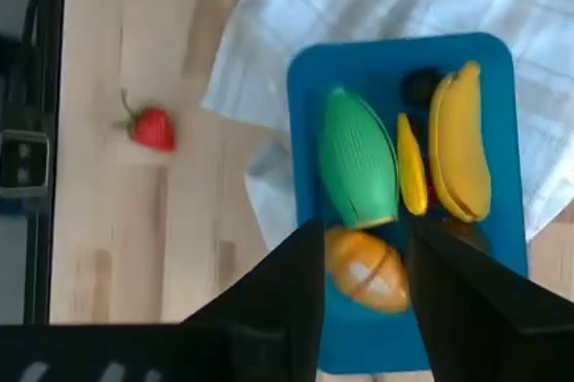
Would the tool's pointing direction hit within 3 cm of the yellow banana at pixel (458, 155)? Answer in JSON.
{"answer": false}
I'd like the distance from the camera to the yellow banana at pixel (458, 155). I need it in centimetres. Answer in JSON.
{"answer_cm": 26.8}
